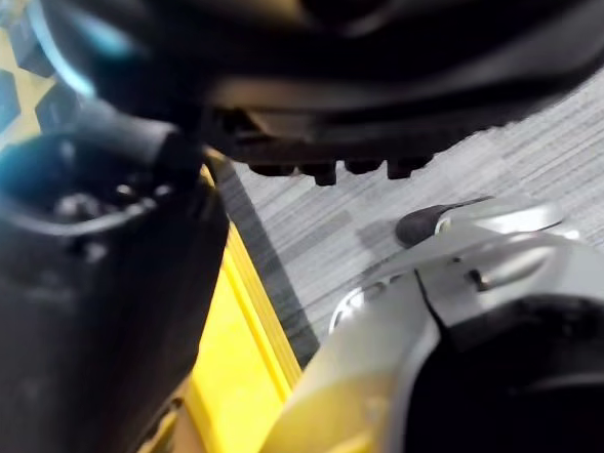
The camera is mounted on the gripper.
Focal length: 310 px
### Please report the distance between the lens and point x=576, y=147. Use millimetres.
511 mm.

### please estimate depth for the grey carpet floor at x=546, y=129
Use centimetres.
53.7 cm.

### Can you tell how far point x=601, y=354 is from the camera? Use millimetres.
65 mm.

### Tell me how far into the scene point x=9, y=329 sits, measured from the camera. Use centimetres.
3.6 cm.

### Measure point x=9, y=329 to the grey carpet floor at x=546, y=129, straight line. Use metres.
0.707 m.

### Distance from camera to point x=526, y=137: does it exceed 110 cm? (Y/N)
N.

